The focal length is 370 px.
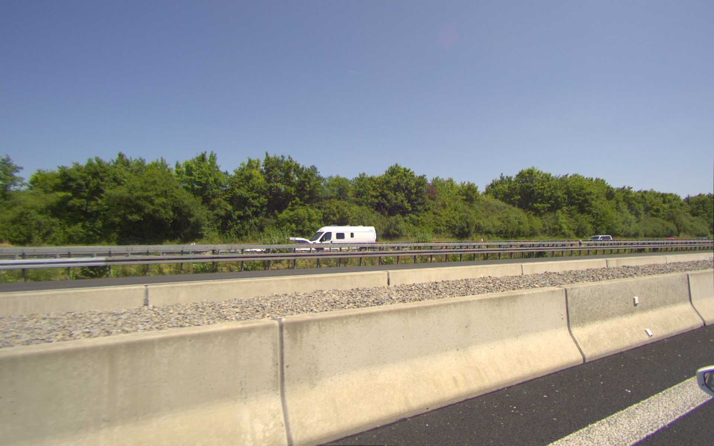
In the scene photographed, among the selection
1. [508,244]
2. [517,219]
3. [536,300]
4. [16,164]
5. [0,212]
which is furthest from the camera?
[517,219]

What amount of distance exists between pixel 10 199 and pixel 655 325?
5870 cm

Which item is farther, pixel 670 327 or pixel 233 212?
pixel 233 212

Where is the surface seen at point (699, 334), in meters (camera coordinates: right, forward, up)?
(4.81, 5.19, -1.48)

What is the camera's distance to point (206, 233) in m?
46.1

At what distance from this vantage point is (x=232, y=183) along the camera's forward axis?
48708 millimetres

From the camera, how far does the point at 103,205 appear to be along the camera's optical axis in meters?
42.7

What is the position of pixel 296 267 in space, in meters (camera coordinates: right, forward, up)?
(-3.05, 17.56, -1.90)

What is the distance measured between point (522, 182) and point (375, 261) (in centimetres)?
5953

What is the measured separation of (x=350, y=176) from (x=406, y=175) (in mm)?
9031

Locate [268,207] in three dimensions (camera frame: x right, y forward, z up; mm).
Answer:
(-12368, 49744, 2347)

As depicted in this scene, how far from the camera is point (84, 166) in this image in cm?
4406

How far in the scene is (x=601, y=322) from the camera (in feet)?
15.3

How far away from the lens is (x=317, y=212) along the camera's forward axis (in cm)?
5246

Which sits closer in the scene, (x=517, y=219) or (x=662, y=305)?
(x=662, y=305)

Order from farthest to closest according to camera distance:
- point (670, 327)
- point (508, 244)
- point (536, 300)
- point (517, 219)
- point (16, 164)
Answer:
point (517, 219)
point (16, 164)
point (508, 244)
point (670, 327)
point (536, 300)

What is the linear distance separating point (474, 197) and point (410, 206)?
15137mm

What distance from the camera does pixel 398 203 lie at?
58.2 meters

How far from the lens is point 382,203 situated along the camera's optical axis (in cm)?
5881

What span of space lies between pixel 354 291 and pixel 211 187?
47.5 m

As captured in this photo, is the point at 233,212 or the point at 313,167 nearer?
the point at 233,212

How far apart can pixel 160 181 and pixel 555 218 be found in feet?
216

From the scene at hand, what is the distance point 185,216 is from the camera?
4486 cm
